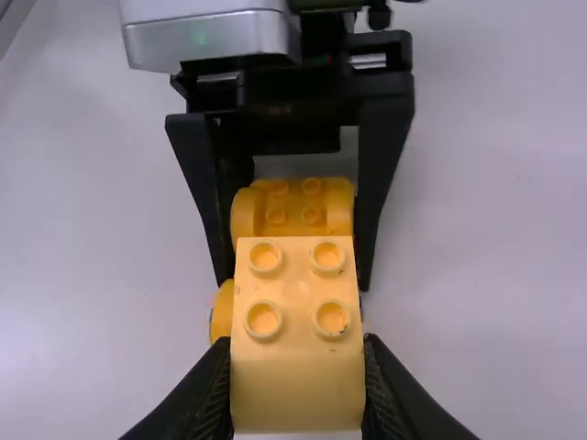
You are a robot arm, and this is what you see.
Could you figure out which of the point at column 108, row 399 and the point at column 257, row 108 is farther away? The point at column 108, row 399.
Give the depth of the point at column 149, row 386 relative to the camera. 16.2 cm.
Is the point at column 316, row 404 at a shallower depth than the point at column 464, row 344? Yes.
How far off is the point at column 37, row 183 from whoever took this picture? 23.6 cm.
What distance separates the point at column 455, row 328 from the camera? 15.5 cm.
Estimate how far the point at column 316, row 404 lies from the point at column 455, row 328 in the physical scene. 9.7 cm.
